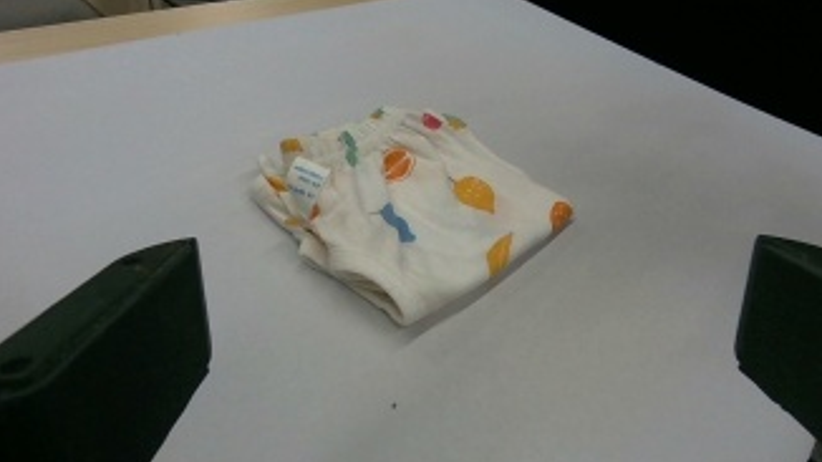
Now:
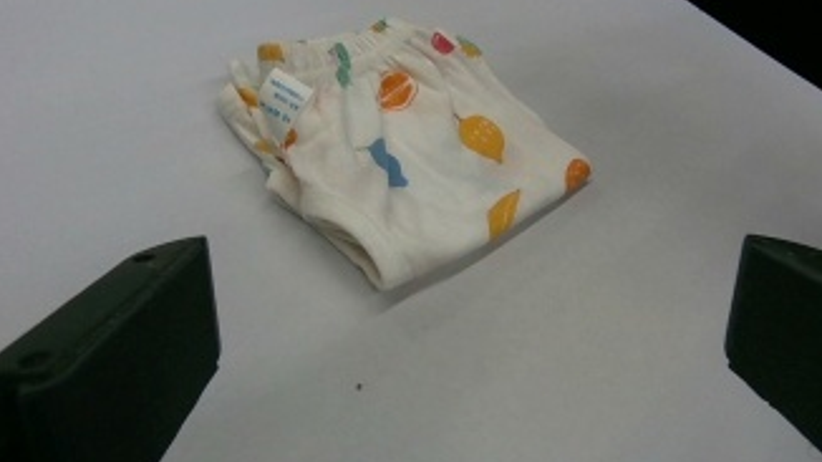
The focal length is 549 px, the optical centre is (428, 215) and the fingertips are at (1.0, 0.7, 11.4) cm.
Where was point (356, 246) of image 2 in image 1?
[379, 292]
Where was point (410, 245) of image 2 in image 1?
[423, 285]
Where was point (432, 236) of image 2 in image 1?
[441, 277]
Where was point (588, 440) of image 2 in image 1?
[597, 433]
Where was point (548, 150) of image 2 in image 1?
[533, 197]
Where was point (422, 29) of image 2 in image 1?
[413, 111]
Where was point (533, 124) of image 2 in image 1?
[517, 178]
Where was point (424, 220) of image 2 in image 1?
[433, 265]
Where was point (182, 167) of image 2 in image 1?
[228, 246]
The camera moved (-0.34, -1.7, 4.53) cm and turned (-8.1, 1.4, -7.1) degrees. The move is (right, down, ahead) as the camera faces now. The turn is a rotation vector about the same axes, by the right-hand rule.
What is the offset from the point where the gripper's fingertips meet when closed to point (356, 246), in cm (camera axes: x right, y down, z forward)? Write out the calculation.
Match in image 1: (379, 292)
Lens distortion: small
Corrected for the turn = (379, 292) rotated by (8.1, -1.4, 7.1) degrees = (362, 207)
Parallax in y = 207 - 246 = -39 px
Pixels from centre = 207 - 215 = -8 px
Depth = (focal length × move down - pixels from centre × move ahead) / parallax = (549 × (-1.7) - (-8) × 4.53) / (-39) = (-933.3 - (-36.24)) / (-39) = -897.06 / (-39) = 23.0 cm
Right of the camera = (x - centre x) × depth / focal length = (356 - 428) × 23.0 / 549 = -3.0 cm
Down from the camera = (y - centre y) × depth / focal length = (246 - 215) × 23.0 / 549 = 1.3 cm
From the fingertips = (right, down, depth) - fingertips = (-3.0, 1.3, 23.0) - (1.0, 0.7, 11.4) = (-4.0, 0.6, 11.6) cm
Would closing now pinch that exact spot? no
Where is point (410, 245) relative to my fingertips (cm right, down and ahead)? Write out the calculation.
Match in image 1: (423, 285)
Lens distortion: small
Corrected for the turn = (423, 285) rotated by (8.1, -1.4, 7.1) degrees = (406, 205)
Parallax in y = 205 - 245 = -40 px
Pixels from centre = 205 - 215 = -10 px
Depth = (focal length × move down - pixels from centre × move ahead) / parallax = (549 × (-1.7) - (-10) × 4.53) / (-40) = (-933.3 - (-45.3)) / (-40) = -888 / (-40) = 22.2 cm
Right of the camera = (x - centre x) × depth / focal length = (410 - 428) × 22.2 / 549 = -0.7 cm
Down from the camera = (y - centre y) × depth / focal length = (245 - 215) × 22.2 / 549 = 1.2 cm
From the fingertips = (right, down, depth) - fingertips = (-0.7, 1.2, 22.2) - (1.0, 0.7, 11.4) = (-1.7, 0.5, 10.8) cm
Would closing now pinch that exact spot? no
